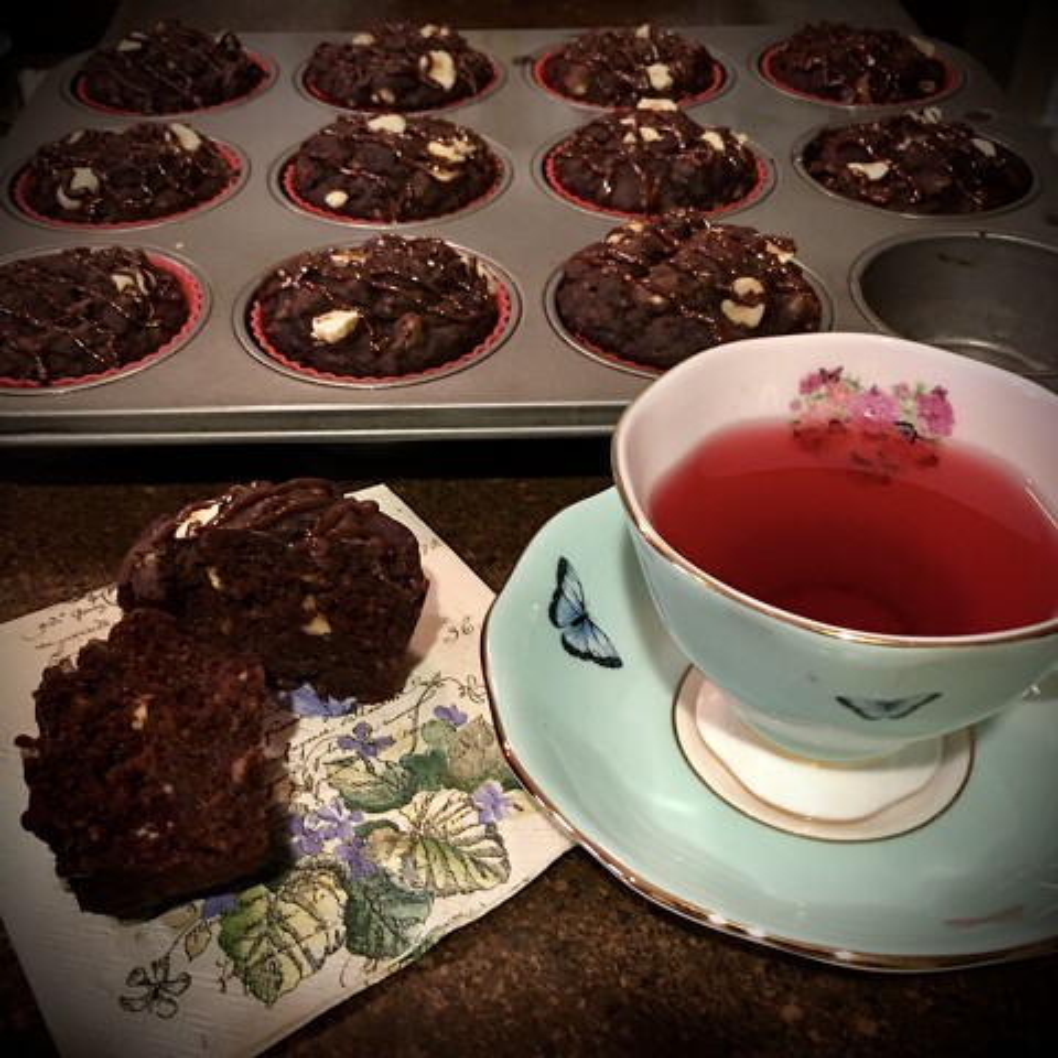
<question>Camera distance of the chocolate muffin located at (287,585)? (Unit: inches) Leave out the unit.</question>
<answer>14.7</answer>
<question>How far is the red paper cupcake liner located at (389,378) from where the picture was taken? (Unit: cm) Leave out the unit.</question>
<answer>45.8</answer>
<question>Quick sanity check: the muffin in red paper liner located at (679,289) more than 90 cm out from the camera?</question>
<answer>No</answer>
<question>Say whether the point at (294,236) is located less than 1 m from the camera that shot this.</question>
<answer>Yes</answer>
